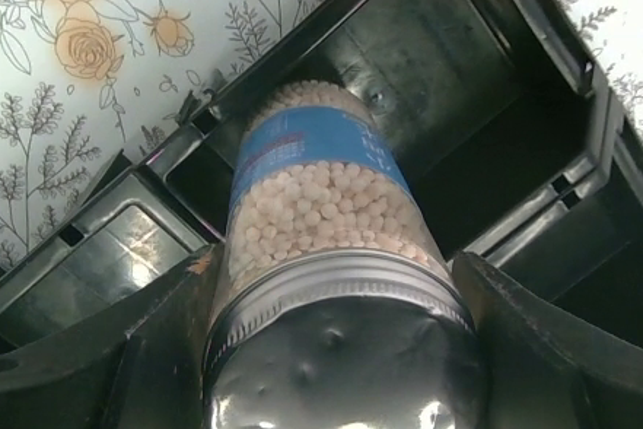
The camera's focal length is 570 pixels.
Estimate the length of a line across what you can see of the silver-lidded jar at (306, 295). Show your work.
Actual size ≈ 4.9 cm
Edge pixels: (217, 295), (457, 295)
Apparent size = 457 - 217 = 240 px
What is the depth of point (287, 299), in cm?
10.2
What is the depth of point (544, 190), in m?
0.231
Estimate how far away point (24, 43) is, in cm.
25.5
